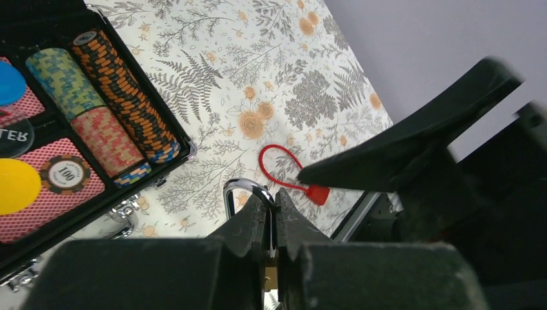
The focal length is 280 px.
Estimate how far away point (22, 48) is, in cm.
27.4
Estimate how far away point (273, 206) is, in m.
0.12
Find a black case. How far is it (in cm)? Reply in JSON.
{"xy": [42, 24], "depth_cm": 28.1}
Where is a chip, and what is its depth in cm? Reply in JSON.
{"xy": [65, 172], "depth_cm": 27.1}
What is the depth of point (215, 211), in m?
0.38
